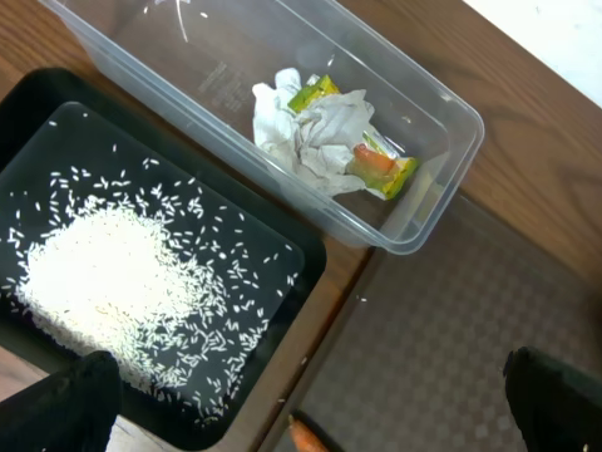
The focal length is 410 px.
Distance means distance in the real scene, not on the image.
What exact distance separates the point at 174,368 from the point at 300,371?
10.3 cm

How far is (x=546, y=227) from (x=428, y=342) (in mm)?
180

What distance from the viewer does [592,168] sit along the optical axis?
1.443ft

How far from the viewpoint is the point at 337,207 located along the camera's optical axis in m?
0.277

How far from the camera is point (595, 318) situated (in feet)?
1.344

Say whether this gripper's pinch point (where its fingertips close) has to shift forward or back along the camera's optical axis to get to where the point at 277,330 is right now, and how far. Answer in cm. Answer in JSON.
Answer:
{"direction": "forward", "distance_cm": 25.2}

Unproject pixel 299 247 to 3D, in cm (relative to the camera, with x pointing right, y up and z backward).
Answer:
(-0.1, -1.9, -36.1)

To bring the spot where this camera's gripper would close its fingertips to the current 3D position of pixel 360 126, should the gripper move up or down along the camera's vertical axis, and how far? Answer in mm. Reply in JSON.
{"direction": "up", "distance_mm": 118}

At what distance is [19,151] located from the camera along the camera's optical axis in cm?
33.2

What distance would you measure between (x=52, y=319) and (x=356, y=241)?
0.810 ft

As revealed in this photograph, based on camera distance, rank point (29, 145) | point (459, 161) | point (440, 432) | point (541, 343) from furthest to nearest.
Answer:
1. point (541, 343)
2. point (440, 432)
3. point (29, 145)
4. point (459, 161)

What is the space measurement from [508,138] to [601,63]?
120 millimetres

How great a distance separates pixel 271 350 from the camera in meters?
0.343

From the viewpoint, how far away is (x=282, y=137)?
0.357m

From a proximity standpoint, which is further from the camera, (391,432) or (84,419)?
(391,432)

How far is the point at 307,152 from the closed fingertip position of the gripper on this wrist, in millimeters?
248

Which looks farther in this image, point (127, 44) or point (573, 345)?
point (573, 345)

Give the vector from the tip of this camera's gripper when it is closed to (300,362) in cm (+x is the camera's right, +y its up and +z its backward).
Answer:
(-0.2, -8.3, -25.5)

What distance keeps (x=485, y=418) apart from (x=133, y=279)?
0.338m

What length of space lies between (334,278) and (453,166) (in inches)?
5.48

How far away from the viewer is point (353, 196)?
0.375 metres

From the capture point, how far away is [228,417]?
324mm

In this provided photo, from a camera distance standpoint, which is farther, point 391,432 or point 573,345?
point 573,345

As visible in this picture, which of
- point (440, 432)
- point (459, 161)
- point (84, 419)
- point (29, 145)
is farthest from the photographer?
point (440, 432)

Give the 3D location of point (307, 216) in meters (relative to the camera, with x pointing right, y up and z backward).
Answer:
(0.006, 0.008, -0.356)

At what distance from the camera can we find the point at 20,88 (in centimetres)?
30.2

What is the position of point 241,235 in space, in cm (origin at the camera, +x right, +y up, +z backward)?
(-5.1, -0.8, -35.4)
